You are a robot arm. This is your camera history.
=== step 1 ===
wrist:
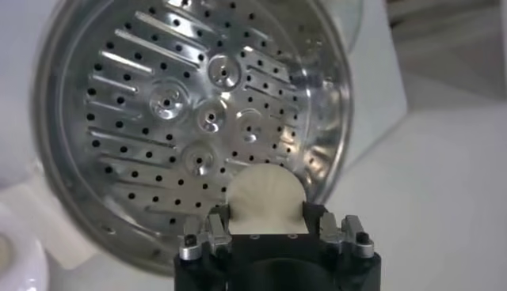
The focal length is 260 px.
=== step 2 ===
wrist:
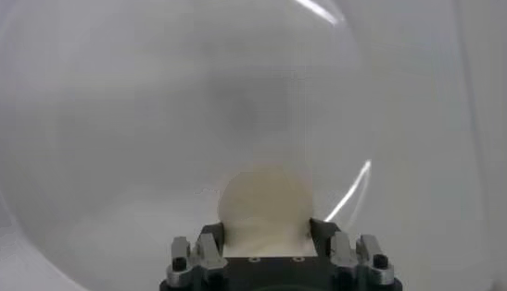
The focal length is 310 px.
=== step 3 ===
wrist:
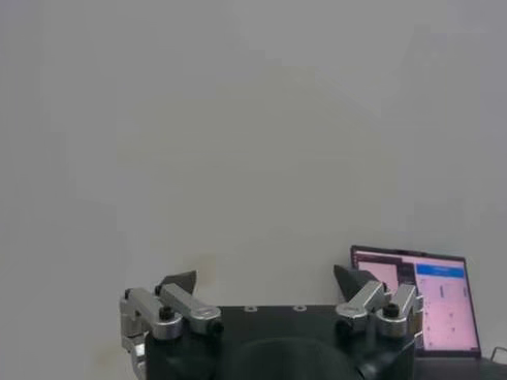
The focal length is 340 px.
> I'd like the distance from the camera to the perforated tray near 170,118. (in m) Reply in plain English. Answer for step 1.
The perforated tray near 170,118 has a depth from the camera of 0.279 m.
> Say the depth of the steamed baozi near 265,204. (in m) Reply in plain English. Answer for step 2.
The steamed baozi near 265,204 appears at a camera distance of 0.235 m.
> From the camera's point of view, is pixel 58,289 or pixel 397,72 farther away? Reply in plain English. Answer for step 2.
Seen from the camera, of pixel 397,72 and pixel 58,289 the further one is pixel 397,72.
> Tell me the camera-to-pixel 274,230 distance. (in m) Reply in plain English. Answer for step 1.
The distance between the lens and pixel 274,230 is 0.230 m.
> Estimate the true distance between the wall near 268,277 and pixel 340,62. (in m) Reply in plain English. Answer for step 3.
In the real scene, the wall near 268,277 and pixel 340,62 are separated by 0.543 m, point to point.
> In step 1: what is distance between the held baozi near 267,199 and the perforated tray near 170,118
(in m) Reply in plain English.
Straight-line distance, the held baozi near 267,199 to the perforated tray near 170,118: 0.134 m.
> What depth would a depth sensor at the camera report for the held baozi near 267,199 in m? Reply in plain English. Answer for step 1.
The camera sees the held baozi near 267,199 at a depth of 0.237 m.
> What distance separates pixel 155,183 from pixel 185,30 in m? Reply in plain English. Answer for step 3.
The straight-line distance between pixel 155,183 and pixel 185,30 is 0.334 m.
